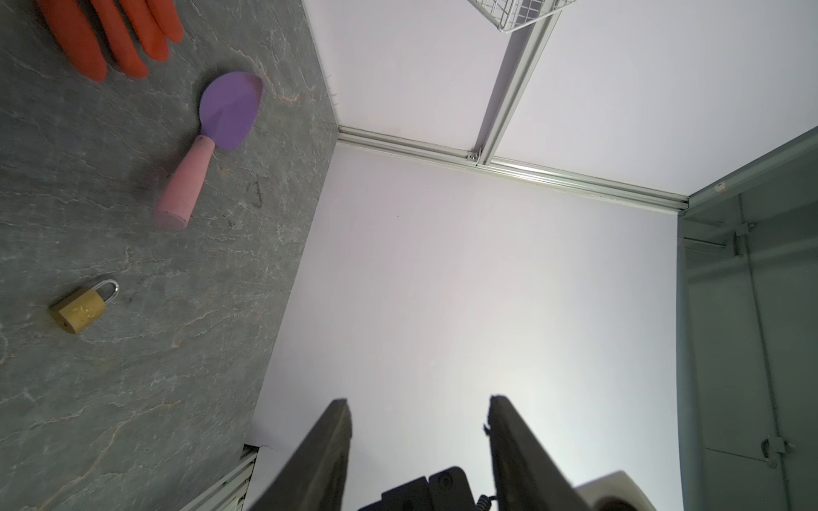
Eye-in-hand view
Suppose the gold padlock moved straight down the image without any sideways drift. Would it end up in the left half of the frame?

Yes

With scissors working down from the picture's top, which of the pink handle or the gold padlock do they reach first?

The pink handle

